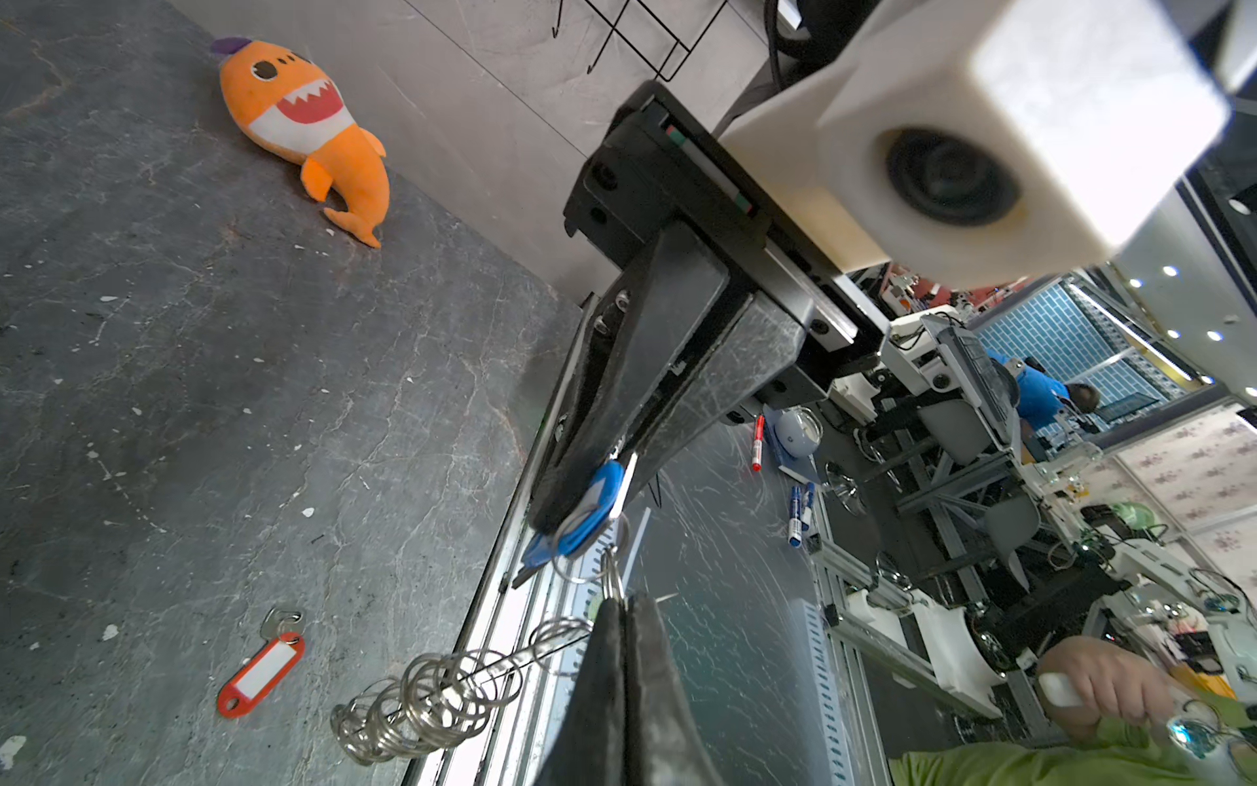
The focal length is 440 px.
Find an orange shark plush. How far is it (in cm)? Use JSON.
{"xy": [285, 105], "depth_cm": 48.6}
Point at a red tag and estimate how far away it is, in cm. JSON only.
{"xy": [255, 680], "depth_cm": 28.1}
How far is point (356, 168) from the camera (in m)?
0.539
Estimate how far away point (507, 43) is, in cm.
59.8
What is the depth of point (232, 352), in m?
0.383
